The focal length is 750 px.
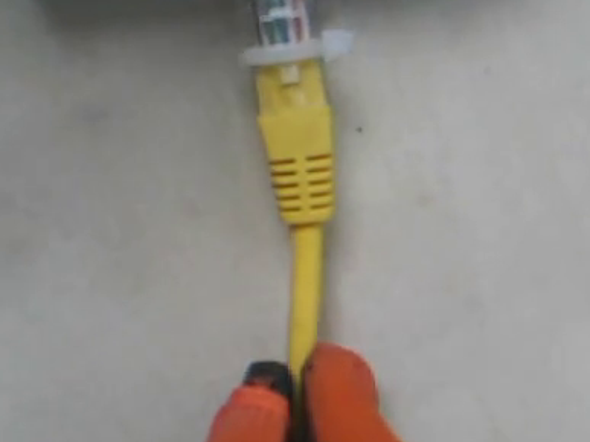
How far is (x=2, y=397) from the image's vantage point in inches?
5.25

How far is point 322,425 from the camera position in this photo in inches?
3.70

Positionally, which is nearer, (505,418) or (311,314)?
(311,314)

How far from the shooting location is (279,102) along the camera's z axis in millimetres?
115

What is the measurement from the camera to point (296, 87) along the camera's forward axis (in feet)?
0.38

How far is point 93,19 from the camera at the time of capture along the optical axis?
0.411ft

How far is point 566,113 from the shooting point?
5.47 inches

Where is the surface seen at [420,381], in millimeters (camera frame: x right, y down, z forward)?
(24, 31, 144)

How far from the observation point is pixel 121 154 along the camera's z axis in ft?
0.42

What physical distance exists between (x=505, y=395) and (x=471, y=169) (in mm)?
45

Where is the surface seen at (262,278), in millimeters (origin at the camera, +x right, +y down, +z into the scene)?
(-6, 10, 136)

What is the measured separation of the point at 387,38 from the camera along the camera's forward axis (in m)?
0.13

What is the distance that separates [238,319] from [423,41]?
6.0 cm

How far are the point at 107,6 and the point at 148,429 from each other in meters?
0.07
